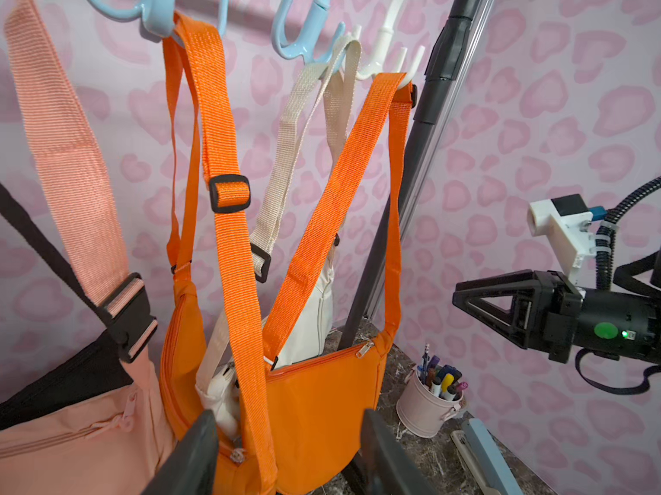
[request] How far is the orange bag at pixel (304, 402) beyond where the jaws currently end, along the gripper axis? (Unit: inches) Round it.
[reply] Approx. 9 in.
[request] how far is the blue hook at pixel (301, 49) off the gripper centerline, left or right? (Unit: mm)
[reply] Probably 12 mm to the right.
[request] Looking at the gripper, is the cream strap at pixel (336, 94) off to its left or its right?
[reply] Right for the cream strap at pixel (336, 94).
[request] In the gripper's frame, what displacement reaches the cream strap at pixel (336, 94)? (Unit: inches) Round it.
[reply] Move the gripper 2 in to the right, 4 in up and 9 in forward.
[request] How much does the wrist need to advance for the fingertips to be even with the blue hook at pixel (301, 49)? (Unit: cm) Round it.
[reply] 23 cm or so.
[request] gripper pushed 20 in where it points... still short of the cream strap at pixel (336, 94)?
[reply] No.
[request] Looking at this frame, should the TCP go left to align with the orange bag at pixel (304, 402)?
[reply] No.
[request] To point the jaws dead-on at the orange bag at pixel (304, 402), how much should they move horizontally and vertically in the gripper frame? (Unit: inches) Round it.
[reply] In the tool frame, pointing the fingers straight at the orange bag at pixel (304, 402) calls for a shift of 1 in to the right and 12 in down.
